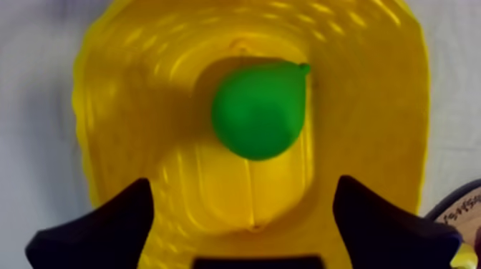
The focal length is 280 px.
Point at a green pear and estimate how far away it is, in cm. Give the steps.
Pixel: (259, 109)
Edges: (253, 159), (263, 62)
Apparent span = √((263 - 253)² + (159 - 62)²) = 98 px
True span ≈ 7.7 cm
Depth = focal length · true span / apparent span = 280 · 7.7 / 98 = 22.0 cm
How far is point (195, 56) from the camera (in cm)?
20.7
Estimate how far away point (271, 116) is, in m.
0.205
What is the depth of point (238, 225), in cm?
24.7
